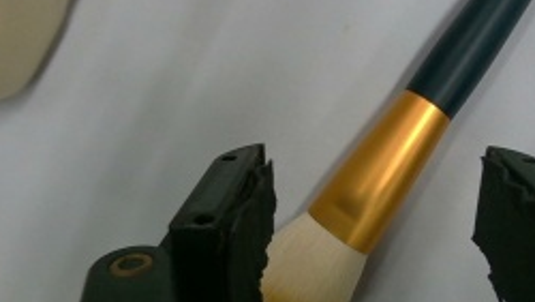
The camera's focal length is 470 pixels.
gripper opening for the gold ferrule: 2cm.
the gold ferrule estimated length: 4cm.
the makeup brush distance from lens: 13cm.
